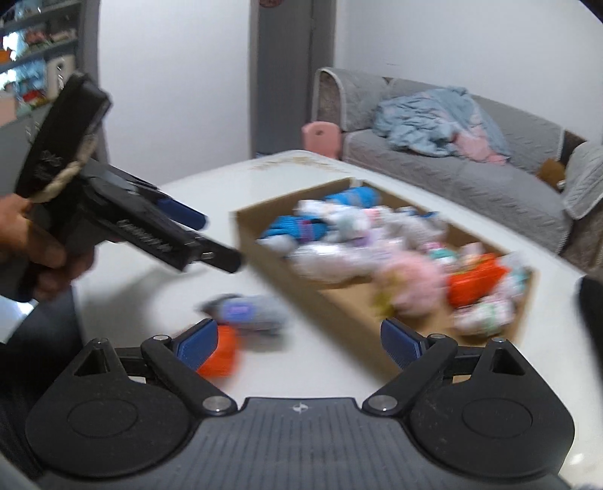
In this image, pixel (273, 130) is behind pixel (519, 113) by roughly 47.2 in.
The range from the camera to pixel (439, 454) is 1.5 in.
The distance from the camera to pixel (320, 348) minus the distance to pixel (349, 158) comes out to -44.7 in.
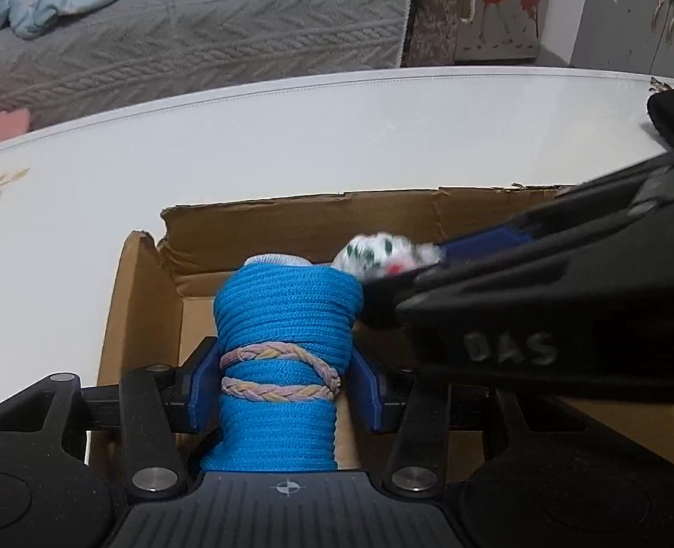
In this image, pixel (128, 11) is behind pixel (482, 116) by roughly 17.1 in.
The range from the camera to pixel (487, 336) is 3.0 in.
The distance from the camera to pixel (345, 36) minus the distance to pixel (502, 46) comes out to -16.8 in.
